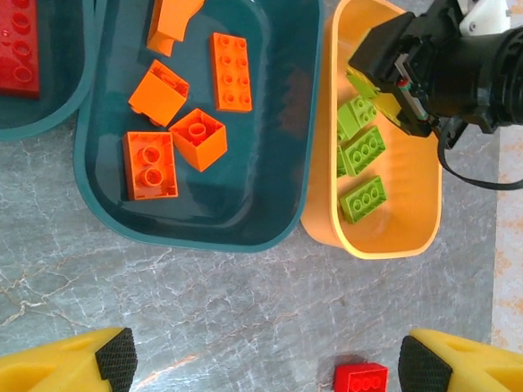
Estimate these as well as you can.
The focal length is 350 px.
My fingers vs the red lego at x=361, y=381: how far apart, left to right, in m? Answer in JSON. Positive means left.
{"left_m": -0.102}
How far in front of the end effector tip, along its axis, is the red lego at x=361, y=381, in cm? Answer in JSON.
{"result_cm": 19.3}
